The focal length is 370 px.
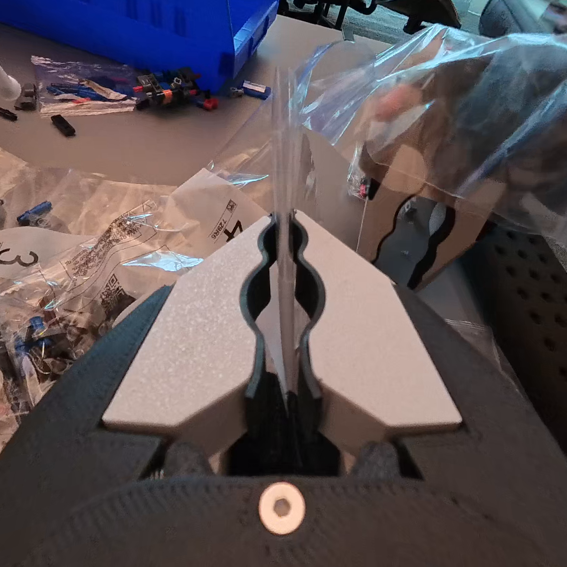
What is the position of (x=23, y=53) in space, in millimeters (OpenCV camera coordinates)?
(-258, -229, 346)

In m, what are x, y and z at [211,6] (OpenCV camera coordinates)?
(-0.063, -0.246, 0.305)

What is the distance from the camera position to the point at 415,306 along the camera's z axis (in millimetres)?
89

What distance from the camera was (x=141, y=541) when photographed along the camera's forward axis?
1.93 inches

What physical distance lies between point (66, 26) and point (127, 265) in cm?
35.2

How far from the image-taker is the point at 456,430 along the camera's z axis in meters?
0.065

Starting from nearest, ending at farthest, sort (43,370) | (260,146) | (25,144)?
1. (43,370)
2. (25,144)
3. (260,146)

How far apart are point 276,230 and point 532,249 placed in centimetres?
30.3

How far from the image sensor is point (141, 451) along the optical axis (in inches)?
2.45

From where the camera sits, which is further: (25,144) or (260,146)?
(260,146)

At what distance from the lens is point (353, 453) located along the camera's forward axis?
7.3cm

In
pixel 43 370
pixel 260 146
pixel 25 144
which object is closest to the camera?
pixel 43 370

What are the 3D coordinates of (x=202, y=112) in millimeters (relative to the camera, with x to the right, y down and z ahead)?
(-83, -176, 361)

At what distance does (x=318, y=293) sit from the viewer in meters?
0.095

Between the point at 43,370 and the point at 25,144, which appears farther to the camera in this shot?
the point at 25,144

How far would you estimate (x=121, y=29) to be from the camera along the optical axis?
34.1 centimetres

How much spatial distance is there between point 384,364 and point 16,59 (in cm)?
44.8

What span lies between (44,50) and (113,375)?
17.14 inches

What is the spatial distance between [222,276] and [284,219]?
40 mm

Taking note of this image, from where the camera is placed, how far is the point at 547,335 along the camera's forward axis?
0.271 m

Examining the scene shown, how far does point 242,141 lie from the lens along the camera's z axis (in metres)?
0.347

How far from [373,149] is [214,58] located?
0.867ft

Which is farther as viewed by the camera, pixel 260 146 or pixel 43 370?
pixel 260 146
